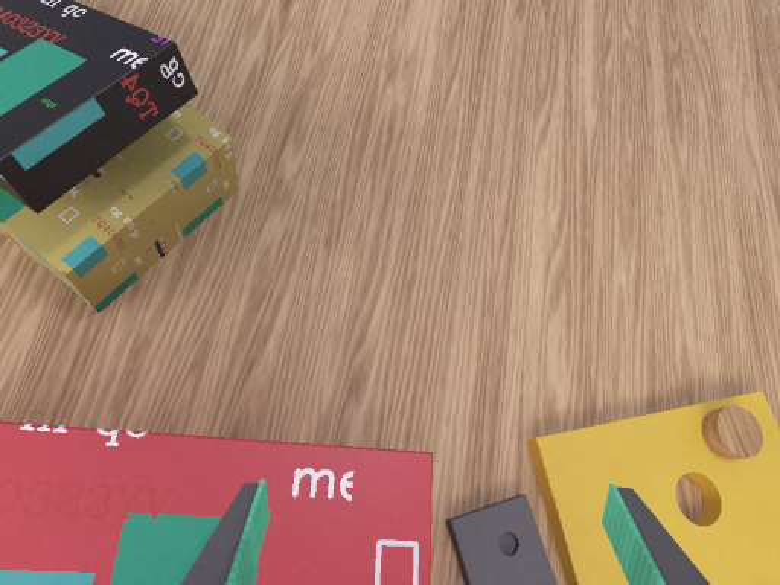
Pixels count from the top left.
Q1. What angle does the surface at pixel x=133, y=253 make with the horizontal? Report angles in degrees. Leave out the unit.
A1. 90

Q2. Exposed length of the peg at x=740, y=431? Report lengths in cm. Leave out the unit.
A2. 1.3

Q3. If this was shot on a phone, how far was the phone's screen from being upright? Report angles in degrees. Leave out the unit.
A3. 66

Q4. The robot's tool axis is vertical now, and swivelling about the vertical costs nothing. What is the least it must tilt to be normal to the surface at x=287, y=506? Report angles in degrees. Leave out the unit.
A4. 0

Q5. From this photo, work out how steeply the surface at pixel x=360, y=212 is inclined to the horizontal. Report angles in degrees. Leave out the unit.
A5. 0

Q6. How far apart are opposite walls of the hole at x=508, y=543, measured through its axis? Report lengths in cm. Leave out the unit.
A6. 1.2

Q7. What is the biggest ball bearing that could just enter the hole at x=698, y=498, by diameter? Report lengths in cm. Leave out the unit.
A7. 2.9

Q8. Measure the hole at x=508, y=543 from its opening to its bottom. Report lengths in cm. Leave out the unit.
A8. 0.4

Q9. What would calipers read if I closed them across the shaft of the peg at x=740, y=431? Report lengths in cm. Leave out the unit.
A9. 3.0

